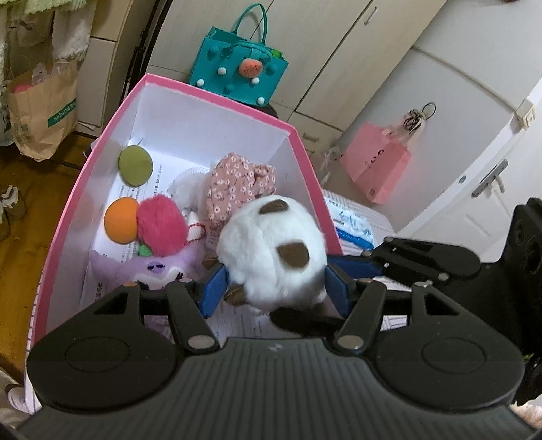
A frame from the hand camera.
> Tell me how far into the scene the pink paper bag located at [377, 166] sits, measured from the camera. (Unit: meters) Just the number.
0.998
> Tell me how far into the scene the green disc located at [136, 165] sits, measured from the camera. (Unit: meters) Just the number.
0.250
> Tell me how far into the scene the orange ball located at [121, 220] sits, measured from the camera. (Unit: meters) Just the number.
0.200
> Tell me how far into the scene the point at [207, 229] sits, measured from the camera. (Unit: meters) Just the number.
0.241
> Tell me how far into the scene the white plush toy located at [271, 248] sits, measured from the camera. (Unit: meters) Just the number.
0.139
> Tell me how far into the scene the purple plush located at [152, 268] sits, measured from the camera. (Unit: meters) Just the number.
0.189
